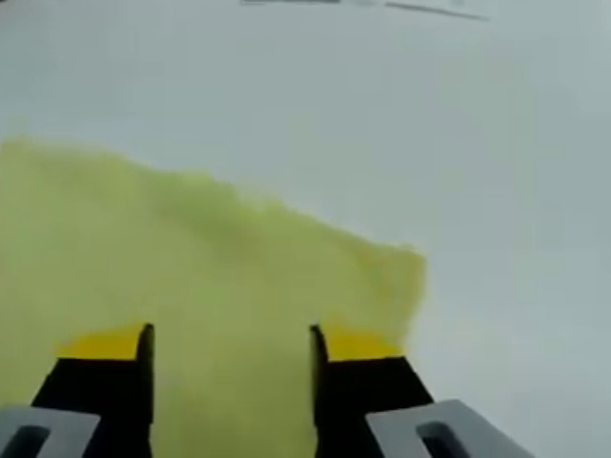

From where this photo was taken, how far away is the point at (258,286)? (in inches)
6.5
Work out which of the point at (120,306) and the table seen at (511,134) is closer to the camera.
point at (120,306)
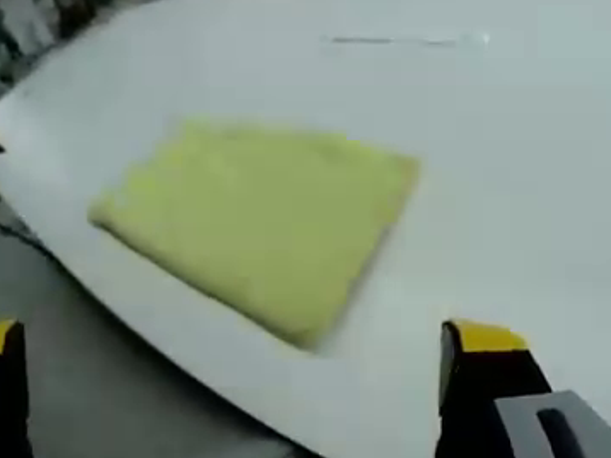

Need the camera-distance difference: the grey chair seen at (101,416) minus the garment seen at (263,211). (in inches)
-4.3
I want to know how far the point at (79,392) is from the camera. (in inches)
10.9
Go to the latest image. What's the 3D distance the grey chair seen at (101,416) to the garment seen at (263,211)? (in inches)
10.1
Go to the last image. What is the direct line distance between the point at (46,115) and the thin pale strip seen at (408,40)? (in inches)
37.3
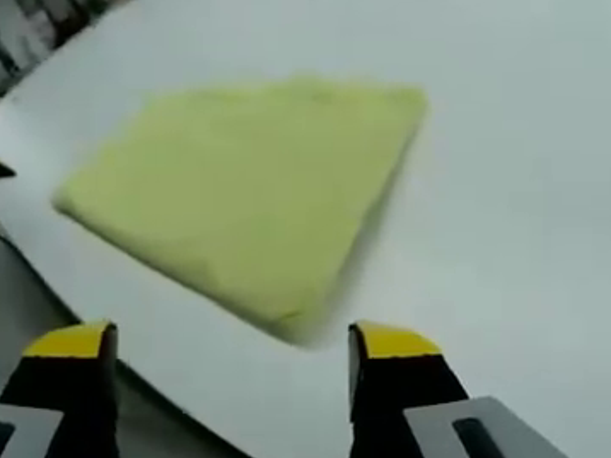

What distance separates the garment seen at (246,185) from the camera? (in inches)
10.4
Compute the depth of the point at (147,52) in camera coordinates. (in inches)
24.8
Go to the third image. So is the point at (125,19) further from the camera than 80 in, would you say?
No
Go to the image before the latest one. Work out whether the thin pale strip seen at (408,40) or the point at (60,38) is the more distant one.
point at (60,38)
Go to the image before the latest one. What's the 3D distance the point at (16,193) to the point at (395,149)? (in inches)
27.1
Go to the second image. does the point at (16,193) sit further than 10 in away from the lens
Yes
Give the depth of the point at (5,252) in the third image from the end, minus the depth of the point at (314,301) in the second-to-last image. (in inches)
-3.9
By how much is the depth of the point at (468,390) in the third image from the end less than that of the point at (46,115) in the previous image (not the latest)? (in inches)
26.0
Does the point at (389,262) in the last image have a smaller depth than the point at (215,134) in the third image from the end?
Yes
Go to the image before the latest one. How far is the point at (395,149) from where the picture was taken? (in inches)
15.4
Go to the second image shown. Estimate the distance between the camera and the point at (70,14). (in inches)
150.9
